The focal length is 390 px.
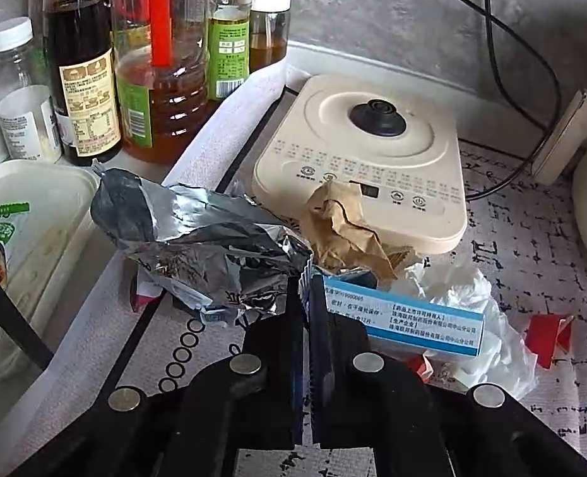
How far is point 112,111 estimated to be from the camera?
29.3 centimetres

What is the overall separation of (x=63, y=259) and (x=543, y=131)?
50.0 cm

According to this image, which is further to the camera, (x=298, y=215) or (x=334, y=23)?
(x=334, y=23)

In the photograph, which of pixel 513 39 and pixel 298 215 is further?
pixel 513 39

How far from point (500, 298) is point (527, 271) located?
0.05 meters

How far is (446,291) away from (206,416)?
0.532ft

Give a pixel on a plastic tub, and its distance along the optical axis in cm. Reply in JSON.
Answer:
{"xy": [30, 241], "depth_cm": 23.1}

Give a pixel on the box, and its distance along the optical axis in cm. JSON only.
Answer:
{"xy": [421, 323], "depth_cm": 17.3}

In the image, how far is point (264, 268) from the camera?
0.12m

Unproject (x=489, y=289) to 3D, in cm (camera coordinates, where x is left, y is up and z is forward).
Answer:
(-11.0, -3.1, 20.0)

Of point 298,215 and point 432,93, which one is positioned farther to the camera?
point 432,93

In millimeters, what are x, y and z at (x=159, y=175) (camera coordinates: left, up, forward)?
(115, 52, 316)

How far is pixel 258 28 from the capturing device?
1.114ft

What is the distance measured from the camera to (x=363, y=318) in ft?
0.57

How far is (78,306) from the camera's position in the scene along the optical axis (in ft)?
0.74

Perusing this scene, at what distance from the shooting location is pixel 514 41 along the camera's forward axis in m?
0.34

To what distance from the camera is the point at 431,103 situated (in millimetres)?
401

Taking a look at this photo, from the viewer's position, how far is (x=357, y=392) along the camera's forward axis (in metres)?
0.08

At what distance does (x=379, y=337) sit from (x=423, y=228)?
12.4 centimetres
